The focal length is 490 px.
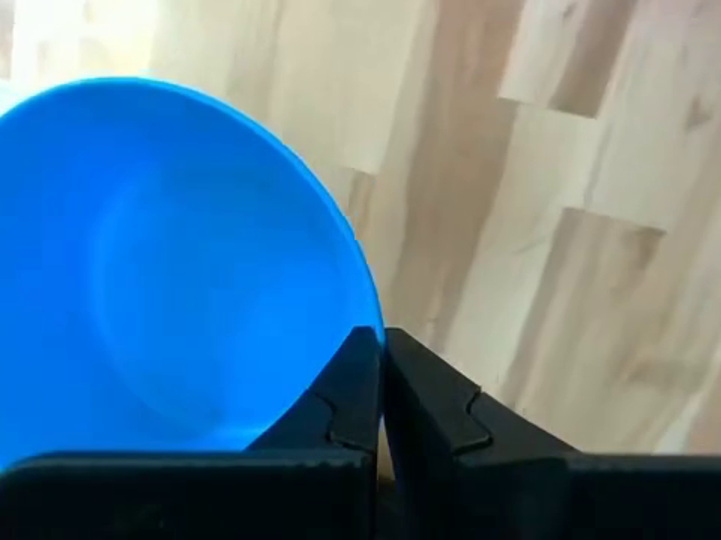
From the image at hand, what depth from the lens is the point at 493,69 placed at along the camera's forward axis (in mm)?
224

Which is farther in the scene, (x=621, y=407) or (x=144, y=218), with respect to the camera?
(x=621, y=407)

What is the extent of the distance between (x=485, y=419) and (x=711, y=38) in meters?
0.222

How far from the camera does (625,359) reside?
9.36 inches

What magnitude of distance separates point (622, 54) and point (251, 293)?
0.624ft

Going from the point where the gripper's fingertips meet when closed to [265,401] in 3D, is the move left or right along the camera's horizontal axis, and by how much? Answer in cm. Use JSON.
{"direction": "left", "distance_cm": 3.2}

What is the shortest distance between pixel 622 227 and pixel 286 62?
177 millimetres

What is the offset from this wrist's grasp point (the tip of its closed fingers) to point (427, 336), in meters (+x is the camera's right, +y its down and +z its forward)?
(0.030, 0.014, 0.143)

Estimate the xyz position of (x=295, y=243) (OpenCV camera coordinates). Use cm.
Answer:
(-1.8, -0.7, 13.2)

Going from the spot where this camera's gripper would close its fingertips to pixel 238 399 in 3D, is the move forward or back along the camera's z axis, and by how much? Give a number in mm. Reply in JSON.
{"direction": "forward", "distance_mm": 32}

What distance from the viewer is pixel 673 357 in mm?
234

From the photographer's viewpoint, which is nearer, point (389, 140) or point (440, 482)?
point (440, 482)

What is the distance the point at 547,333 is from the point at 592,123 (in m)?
0.099

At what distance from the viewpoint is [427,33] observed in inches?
8.88

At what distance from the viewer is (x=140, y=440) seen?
0.450ft

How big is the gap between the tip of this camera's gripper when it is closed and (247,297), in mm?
48

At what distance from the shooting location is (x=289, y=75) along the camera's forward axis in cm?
24.0

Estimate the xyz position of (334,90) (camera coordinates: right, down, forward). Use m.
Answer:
(-0.013, -0.088, 0.238)

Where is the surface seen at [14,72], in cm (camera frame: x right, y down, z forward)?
(-19.9, -11.3, 26.7)

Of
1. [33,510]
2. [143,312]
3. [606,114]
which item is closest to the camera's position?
[33,510]

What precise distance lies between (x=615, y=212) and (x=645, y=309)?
0.048 metres

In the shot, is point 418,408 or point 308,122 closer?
point 418,408

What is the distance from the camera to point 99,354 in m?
0.143

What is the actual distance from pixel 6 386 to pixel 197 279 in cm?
5.6

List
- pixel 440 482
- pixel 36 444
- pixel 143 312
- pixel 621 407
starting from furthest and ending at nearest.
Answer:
1. pixel 621 407
2. pixel 143 312
3. pixel 36 444
4. pixel 440 482

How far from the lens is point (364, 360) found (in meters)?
0.086

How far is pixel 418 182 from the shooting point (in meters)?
0.239
